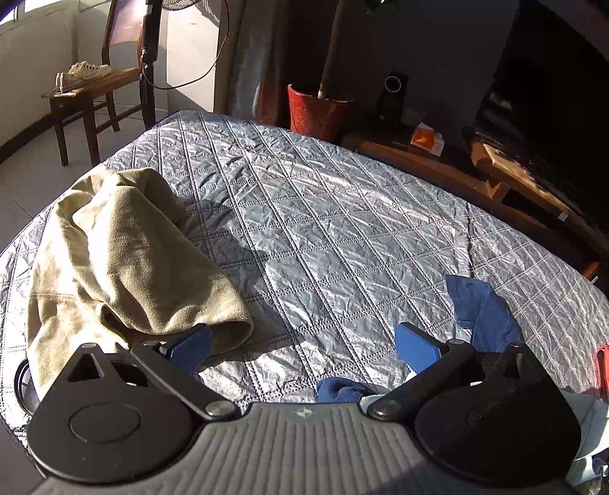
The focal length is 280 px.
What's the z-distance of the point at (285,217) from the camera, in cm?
38 cm
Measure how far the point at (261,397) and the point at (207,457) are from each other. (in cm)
20 cm
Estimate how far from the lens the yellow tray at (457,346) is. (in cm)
This photo doesn't show any yellow tray.
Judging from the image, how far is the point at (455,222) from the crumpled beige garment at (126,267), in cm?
48 cm
